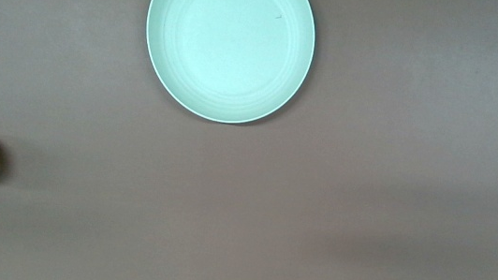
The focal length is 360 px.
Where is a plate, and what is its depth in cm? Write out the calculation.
Location: (231, 35)
Edge pixels: (148, 44), (314, 44)
Size in the image = 314 − 148 = 166 px
True size ≈ 22.6 cm
Distance from the camera = focal length × true size / size in the image = 360 × 22.6 / 166 = 49.0 cm
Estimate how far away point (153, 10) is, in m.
0.48
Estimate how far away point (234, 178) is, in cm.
55.3
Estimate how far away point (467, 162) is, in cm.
54.4
